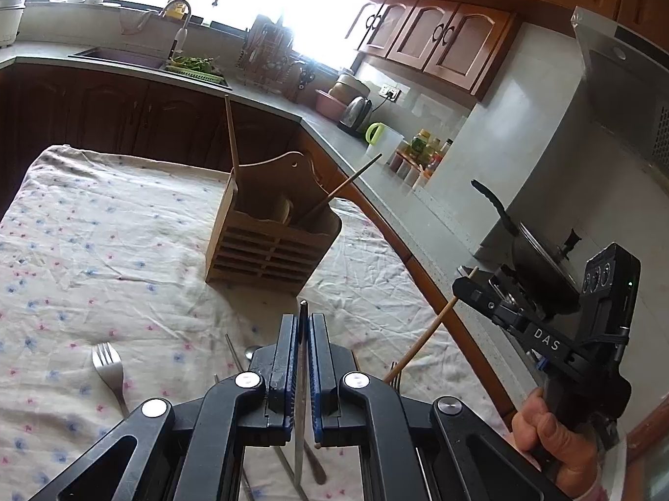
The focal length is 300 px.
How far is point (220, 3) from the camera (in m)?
1.37
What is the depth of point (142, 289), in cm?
33.0
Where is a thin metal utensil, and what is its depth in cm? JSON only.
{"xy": [106, 358], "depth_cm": 23.7}
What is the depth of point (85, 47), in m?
1.04
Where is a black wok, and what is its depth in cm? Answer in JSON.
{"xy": [543, 279], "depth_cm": 56.6}
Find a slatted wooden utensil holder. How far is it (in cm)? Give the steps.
Position in the image: (252, 248)
Endpoints: (266, 288), (286, 153)
Size in pixels = √((286 - 266)² + (288 - 153)²) = 136 px
True size ≈ 18.7 cm
Distance = focal length · true size / size in pixels = 300 · 18.7 / 136 = 41.2 cm
